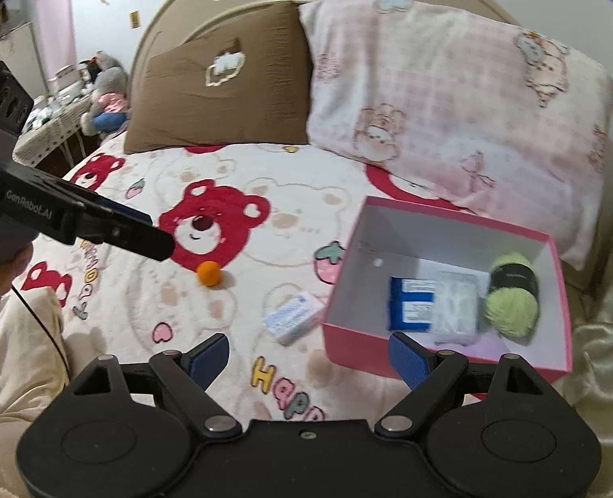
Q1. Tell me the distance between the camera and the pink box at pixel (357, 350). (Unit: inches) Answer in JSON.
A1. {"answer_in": 11.8}

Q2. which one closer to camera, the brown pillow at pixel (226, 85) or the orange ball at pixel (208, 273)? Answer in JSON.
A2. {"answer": "orange ball"}

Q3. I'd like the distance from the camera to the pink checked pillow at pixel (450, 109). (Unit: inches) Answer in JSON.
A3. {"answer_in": 17.4}

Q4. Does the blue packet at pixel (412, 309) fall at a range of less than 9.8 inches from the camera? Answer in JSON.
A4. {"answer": false}

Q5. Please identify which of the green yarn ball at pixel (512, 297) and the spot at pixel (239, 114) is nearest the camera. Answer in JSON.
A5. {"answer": "green yarn ball at pixel (512, 297)"}

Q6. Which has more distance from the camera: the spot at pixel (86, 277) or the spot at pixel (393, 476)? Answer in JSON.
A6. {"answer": "spot at pixel (86, 277)"}

